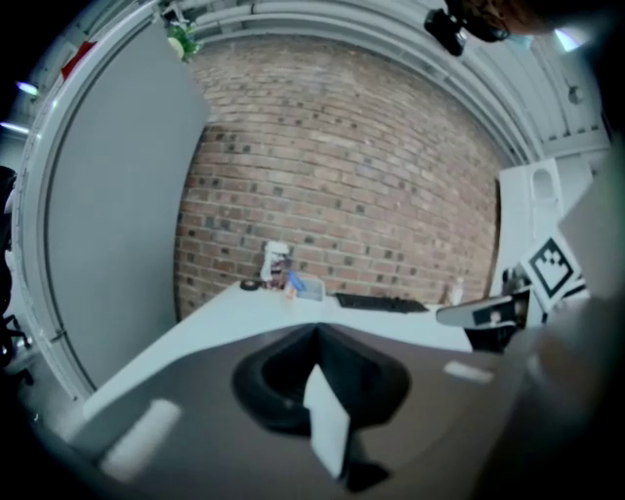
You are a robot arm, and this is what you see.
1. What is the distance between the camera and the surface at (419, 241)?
Depth: 65.8 centimetres.
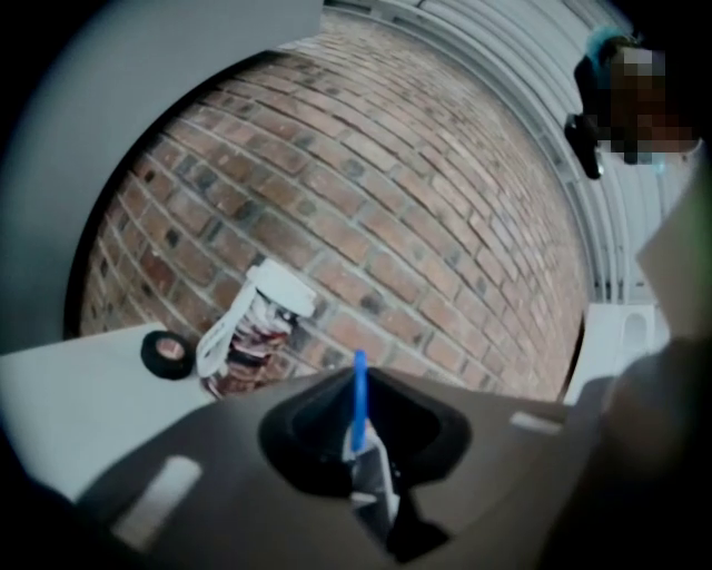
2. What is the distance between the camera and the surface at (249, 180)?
Depth: 22.2 centimetres.
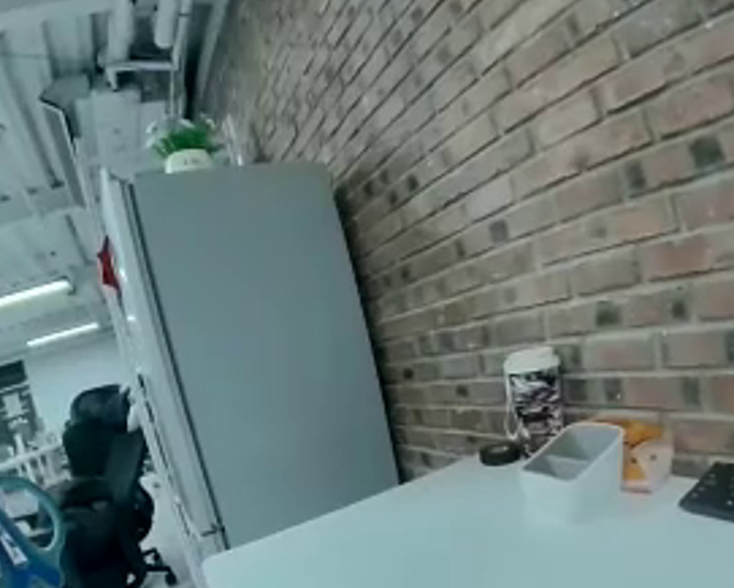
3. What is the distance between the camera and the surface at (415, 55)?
Depth: 85.2 centimetres.
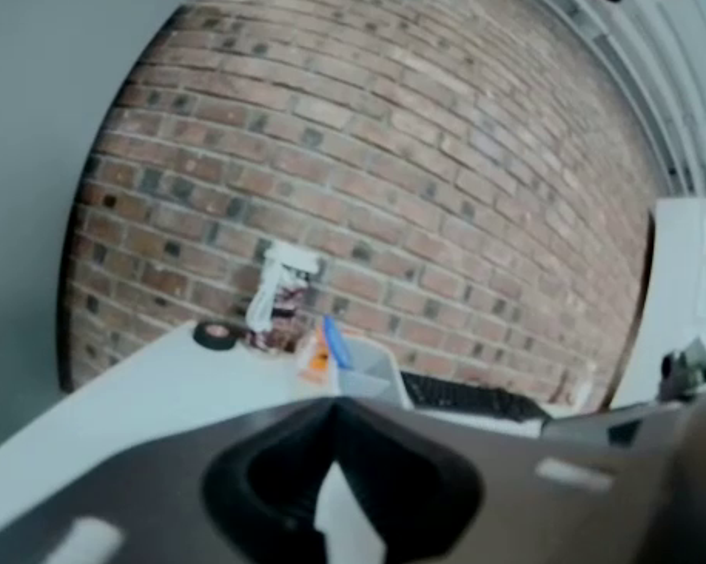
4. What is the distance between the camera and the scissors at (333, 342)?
Depth: 27.7 centimetres.
